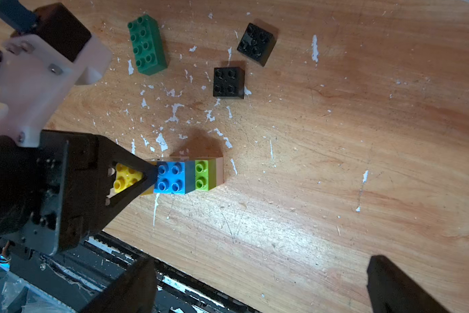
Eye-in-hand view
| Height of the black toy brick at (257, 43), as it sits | 2.2 cm. |
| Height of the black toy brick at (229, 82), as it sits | 2.2 cm. |
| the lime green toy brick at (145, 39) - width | 3.6 cm. |
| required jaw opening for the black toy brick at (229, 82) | 3.6 cm. |
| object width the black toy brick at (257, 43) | 3.6 cm. |
